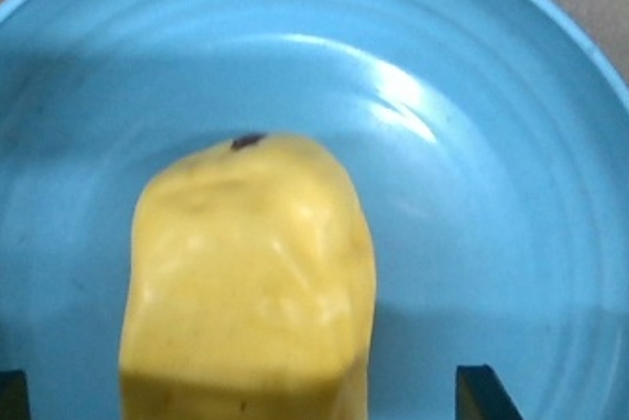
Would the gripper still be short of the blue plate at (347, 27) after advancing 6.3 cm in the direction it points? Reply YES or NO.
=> NO
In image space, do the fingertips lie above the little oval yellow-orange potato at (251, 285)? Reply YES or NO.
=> NO.
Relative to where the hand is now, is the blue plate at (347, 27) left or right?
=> Looks like right.
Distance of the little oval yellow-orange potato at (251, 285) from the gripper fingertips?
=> About 1.3 in from the little oval yellow-orange potato at (251, 285).
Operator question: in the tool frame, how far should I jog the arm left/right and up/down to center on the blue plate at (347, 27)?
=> To center the blue plate at (347, 27) on the tool axis, the gripper moves 1.0 in to the right and 3.2 in up.
